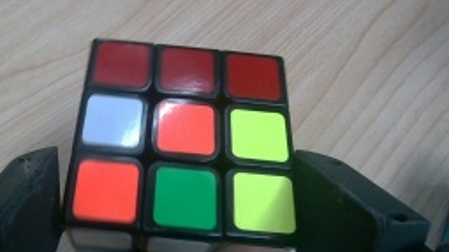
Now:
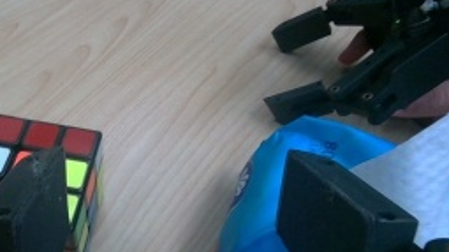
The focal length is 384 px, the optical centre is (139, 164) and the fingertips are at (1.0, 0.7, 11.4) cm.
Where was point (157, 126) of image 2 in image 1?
[317, 73]
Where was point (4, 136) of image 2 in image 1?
[122, 77]
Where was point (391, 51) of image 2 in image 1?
out of view
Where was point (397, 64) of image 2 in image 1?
out of view
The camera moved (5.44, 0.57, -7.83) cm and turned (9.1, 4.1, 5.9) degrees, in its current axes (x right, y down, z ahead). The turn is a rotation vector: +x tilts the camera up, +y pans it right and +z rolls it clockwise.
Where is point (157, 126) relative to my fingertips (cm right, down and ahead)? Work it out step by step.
Same point in image 1: (317, 73)
Lens distortion: small
Corrected for the turn = (317, 73) rotated by (-9.1, -4.1, -5.9) degrees = (274, 122)
Parallax in x = 274 − 157 = 117 px
Pixels from centre = 274 − 139 = 135 px
Depth = (focal length × move right − pixels from centre × move ahead) / parallax = (384 × 5.44 − 135 × (-7.83)) / 117 = (2088.96 − (-1057.05)) / 117 = 3146.01 / 117 = 26.9 cm
Right of the camera = (x − centre x) × depth / focal length = (157 − 139) × 26.9 / 384 = 1.3 cm
Down from the camera = (y − centre y) × depth / focal length = (126 − 164) × 26.9 / 384 = -2.7 cm
From the fingertips = (right, down, depth) − fingertips = (1.3, -2.7, 26.9) − (1.0, 0.7, 11.4) = (0.3, -3.4, 15.5) cm
Would the fingertips close on that exact spot? no
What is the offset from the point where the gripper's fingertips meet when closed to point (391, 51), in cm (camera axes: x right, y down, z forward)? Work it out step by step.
Same point in image 1: out of view, so can't triangulate
Estimated depth ≈ 22.3 cm
Right of the camera ≈ 14.8 cm
Down from the camera ≈ -6.6 cm
From the fingertips = (right, down, depth) − fingertips = (14.8, -6.6, 22.3) − (1.0, 0.7, 11.4) = (13.8, -7.3, 10.9) cm
Would the fingertips close on that exact spot? no
